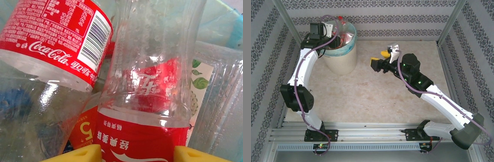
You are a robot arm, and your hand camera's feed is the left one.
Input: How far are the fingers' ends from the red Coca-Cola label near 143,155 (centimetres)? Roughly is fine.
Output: Around 1 cm, I'd say.
